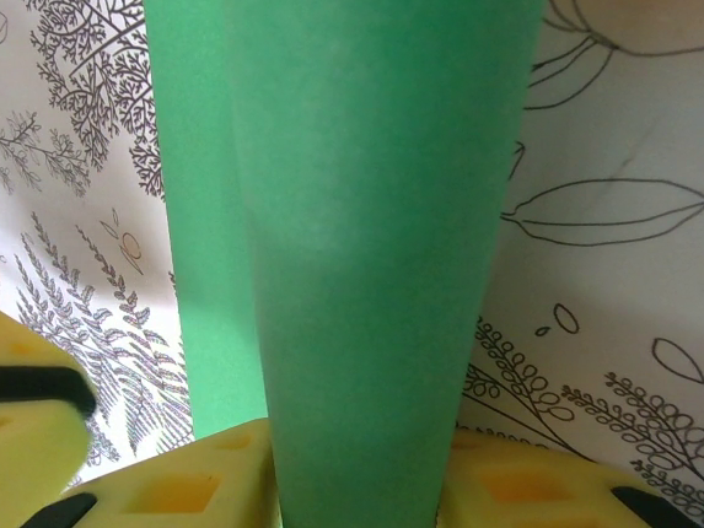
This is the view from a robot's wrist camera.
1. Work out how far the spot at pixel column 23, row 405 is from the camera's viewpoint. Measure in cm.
9.3
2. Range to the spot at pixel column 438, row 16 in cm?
4.0
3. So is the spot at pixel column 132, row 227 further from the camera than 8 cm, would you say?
yep
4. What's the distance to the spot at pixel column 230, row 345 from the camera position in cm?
11.4
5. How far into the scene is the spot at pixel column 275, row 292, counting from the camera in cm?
5.7
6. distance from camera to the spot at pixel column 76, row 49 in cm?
10.5
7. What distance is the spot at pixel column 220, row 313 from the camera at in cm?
11.1
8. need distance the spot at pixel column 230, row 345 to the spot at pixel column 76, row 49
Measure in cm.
7.6
